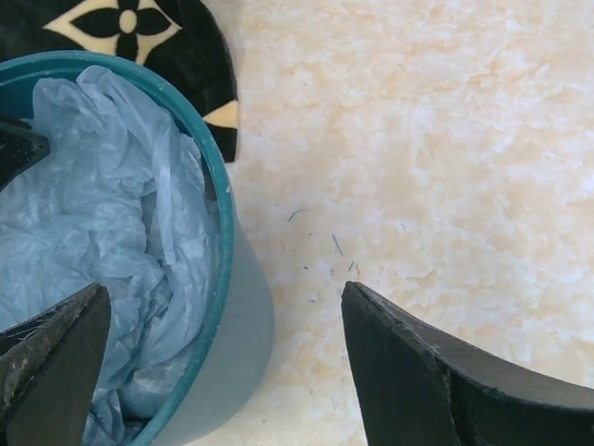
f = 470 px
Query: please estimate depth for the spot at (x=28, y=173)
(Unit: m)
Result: 0.283 m
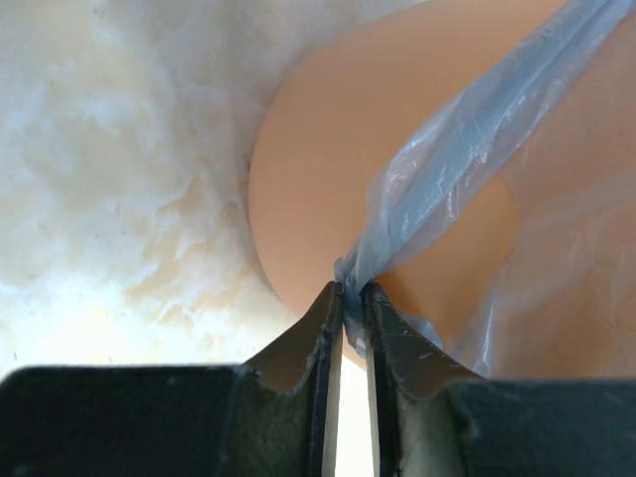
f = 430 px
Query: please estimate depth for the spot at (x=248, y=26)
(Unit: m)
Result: 0.242 m
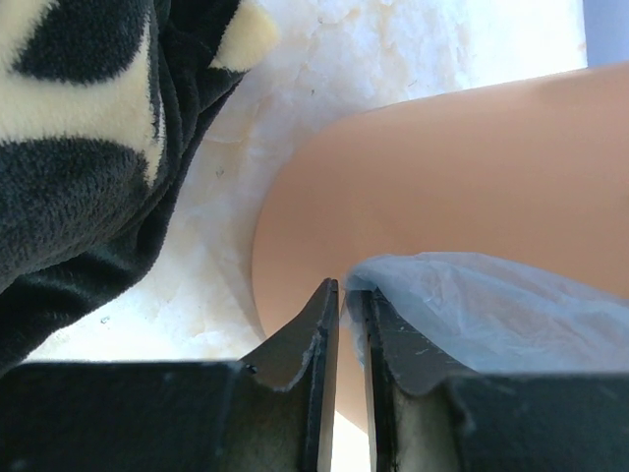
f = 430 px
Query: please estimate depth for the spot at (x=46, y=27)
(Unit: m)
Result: 0.080 m
